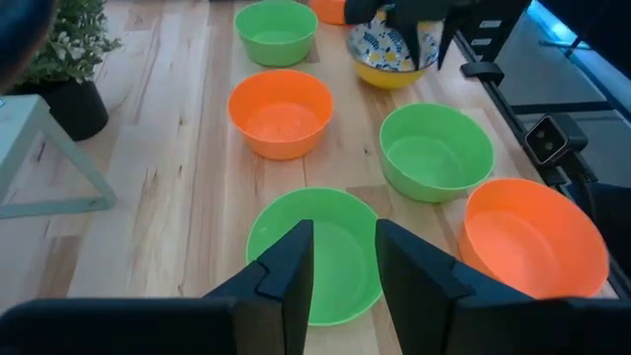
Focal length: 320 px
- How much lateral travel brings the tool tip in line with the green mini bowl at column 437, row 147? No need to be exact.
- 5 in right.
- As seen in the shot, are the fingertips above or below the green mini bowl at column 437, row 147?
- Below.
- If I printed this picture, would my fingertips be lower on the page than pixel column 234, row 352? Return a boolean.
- False.
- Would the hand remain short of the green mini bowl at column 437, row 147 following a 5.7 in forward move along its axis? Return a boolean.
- True
